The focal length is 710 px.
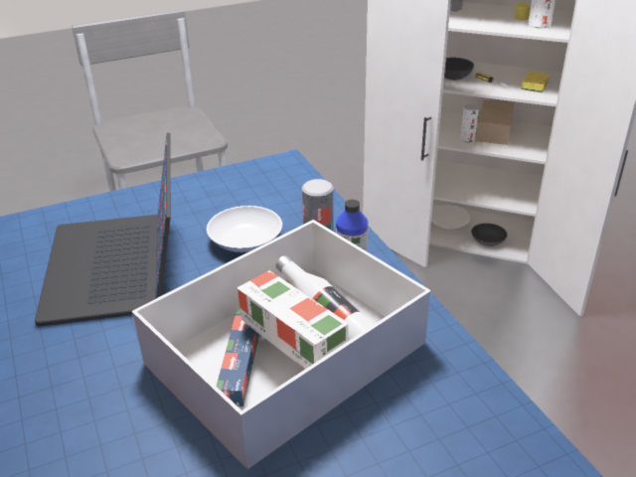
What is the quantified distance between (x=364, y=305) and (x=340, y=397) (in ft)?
0.81

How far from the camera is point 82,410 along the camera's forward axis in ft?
3.77

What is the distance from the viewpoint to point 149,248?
1.50 metres

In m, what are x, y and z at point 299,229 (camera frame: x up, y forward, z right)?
(0.018, 1.359, -0.035)

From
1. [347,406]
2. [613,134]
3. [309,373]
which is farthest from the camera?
[613,134]

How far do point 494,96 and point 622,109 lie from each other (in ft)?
1.53

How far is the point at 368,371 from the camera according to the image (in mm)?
1169

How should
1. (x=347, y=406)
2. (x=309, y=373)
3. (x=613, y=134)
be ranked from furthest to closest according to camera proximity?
1. (x=613, y=134)
2. (x=347, y=406)
3. (x=309, y=373)

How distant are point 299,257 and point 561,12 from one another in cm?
162.2

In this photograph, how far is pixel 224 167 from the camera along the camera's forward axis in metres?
1.81

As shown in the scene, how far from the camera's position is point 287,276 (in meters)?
1.29

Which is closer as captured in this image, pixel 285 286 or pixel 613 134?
pixel 285 286

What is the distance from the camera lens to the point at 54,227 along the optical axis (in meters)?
1.59

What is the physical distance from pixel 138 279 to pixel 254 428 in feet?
1.68

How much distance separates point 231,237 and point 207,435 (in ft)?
1.77

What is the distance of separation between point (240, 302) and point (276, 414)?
247 mm

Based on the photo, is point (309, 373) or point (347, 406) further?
point (347, 406)

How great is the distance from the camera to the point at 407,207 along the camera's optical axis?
2.67m

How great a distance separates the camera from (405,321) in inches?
46.65

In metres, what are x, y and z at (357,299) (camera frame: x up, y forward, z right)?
(-0.118, 1.363, 0.076)

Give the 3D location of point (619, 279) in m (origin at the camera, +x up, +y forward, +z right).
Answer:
(-0.155, 2.660, 1.136)

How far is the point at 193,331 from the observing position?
127.9cm
